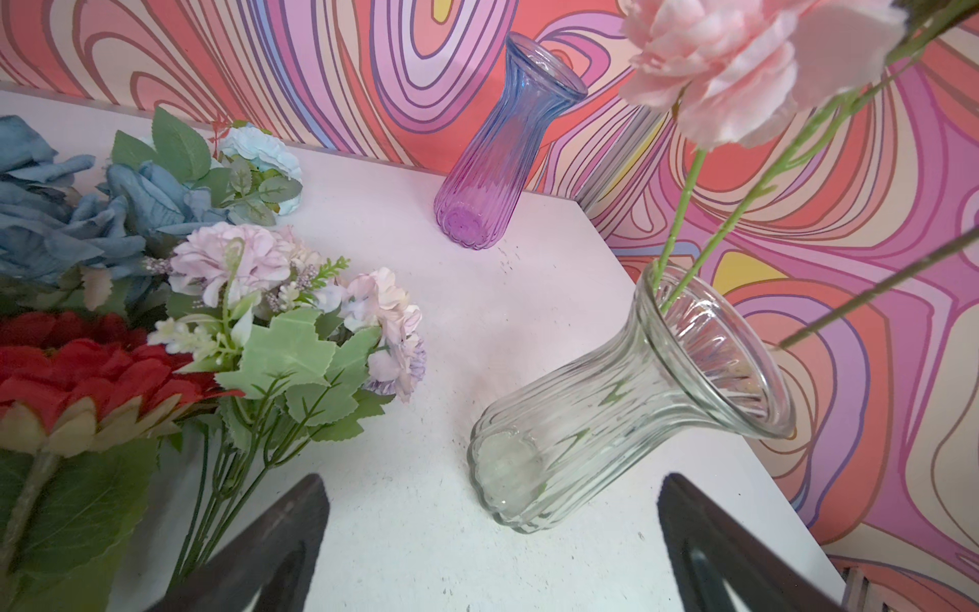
> Should a rope on the red gerbera be pulled rightwards to centre it in the frame?
a) yes
b) no
a)
> Hand placement for shoving the vase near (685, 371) away from the gripper: right or left side of it, from the camera's view?
a) right
b) left
b)
> Turn this photo 90° to the right: does the red gerbera end up above or below the vase?
a) above
b) below
a)
